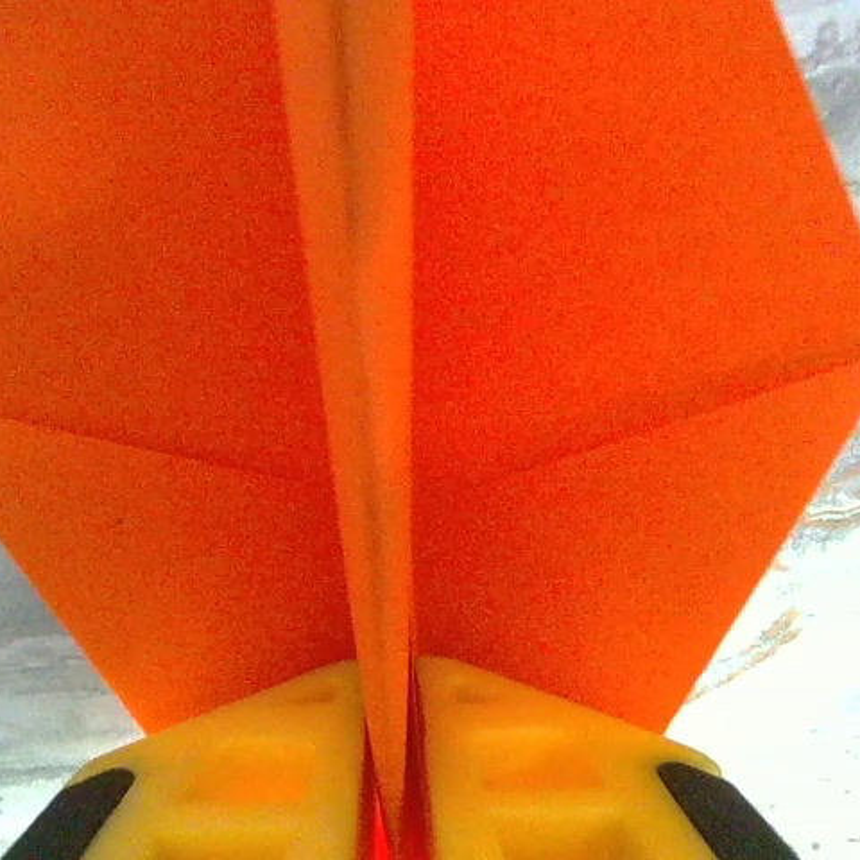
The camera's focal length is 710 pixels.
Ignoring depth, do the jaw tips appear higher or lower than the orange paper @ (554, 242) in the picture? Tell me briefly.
In the picture, the jaw tips appear lower than the orange paper @ (554, 242).
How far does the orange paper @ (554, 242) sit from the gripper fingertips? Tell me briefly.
About 0.061 m straight-line.
